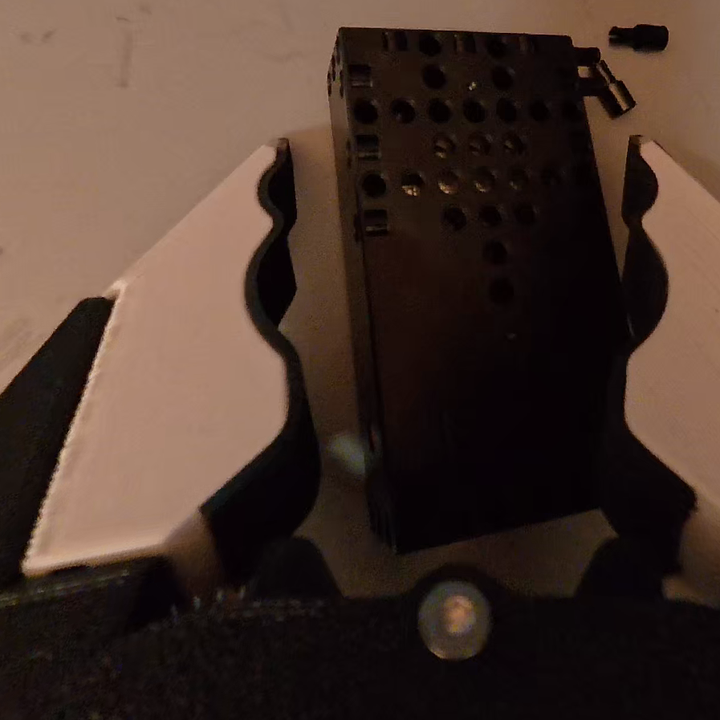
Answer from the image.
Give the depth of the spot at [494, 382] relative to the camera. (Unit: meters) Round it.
0.13 meters.
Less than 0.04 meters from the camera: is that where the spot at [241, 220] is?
No.
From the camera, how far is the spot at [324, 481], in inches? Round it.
6 inches.
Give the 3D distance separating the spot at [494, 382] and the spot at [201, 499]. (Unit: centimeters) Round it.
7 centimeters.
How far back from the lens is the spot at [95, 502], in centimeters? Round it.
7 centimeters.
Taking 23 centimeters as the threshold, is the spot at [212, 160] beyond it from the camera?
No.
